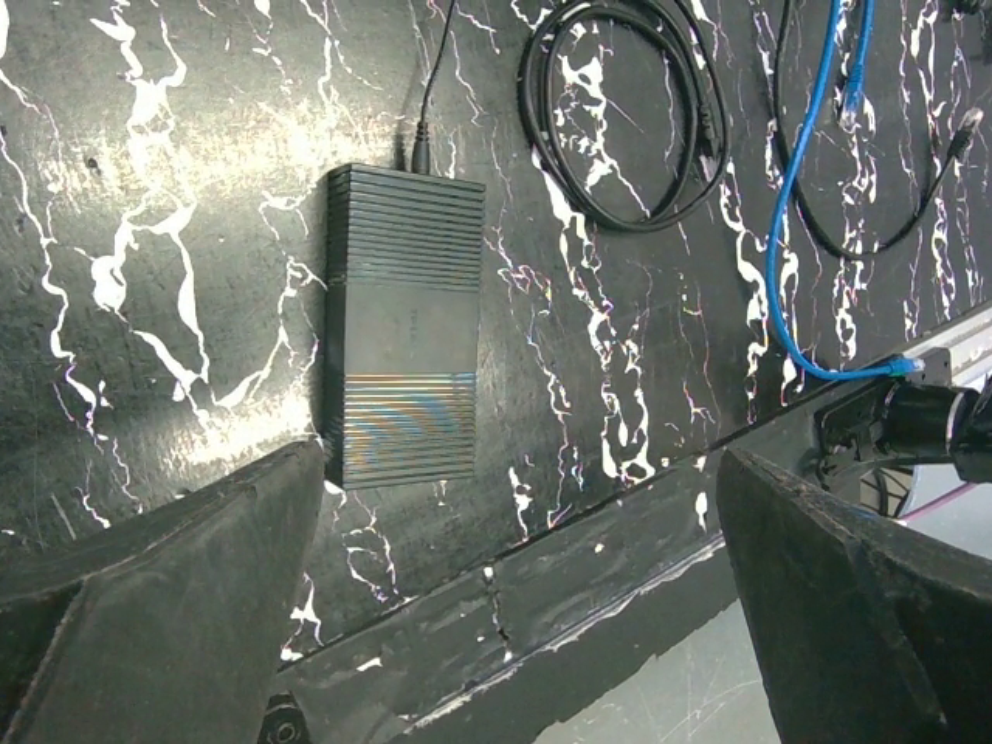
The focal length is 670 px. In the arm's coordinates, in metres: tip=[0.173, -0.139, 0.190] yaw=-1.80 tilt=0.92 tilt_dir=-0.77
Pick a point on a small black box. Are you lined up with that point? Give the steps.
Small black box: pixel (405, 217)
Going straight down, the gripper lands at: (291, 375)
Offset right in the picture ~ 0.044 m
Offset up in the picture ~ 0.070 m
Picture right, in the arm's axes = (cos(yaw), sin(yaw)) = (cos(-1.80), sin(-1.80)) = (-0.227, -0.974)
Picture up, in the arm's axes = (-sin(yaw), cos(yaw)) = (0.974, -0.227)
Move = offset right * picture right + offset up * picture up = 0.044 * (-0.227, -0.974) + 0.070 * (0.974, -0.227) = (0.058, -0.059) m
Target = tip + move = (0.173, -0.139) + (0.058, -0.059) = (0.231, -0.198) m
Length of the move = sqrt(0.058**2 + (-0.059)**2) = 0.083 m
Lined up (within 0.02 m)? 0.083 >= 0.02, so no
